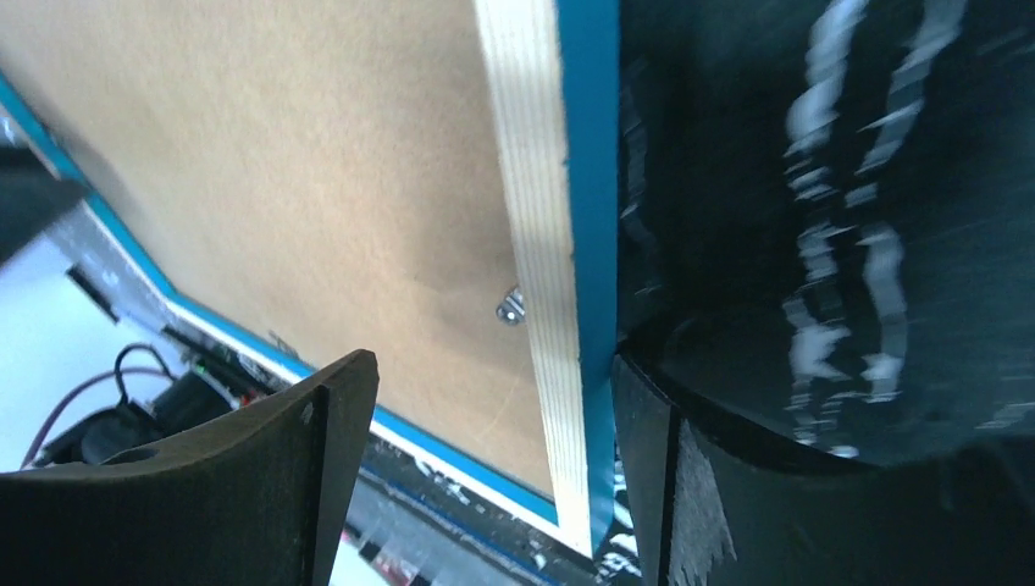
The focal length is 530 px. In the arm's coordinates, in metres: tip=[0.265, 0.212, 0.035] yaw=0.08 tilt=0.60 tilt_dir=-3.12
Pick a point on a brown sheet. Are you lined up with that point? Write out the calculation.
Brown sheet: pixel (271, 125)
Going straight down, the gripper lands at: (520, 325)
Offset right in the image ≈ -0.094 m
Offset up in the image ≈ 0.036 m
Image right, in the arm's axes = (cos(yaw), sin(yaw)) = (cos(0.08), sin(0.08)) = (0.997, 0.080)
Image up, in the arm's axes = (-sin(yaw), cos(yaw)) = (-0.080, 0.997)
Move = offset right × image right + offset up × image up = -0.094 × (0.997, 0.080) + 0.036 × (-0.080, 0.997) = (-0.097, 0.028) m
Target = tip + move = (0.265, 0.212) + (-0.097, 0.028) = (0.168, 0.240) m
Length of the move = √((-0.097)² + 0.028²) = 0.101 m
Lined up (within 0.02 m)? 0.101 ≥ 0.02, so no
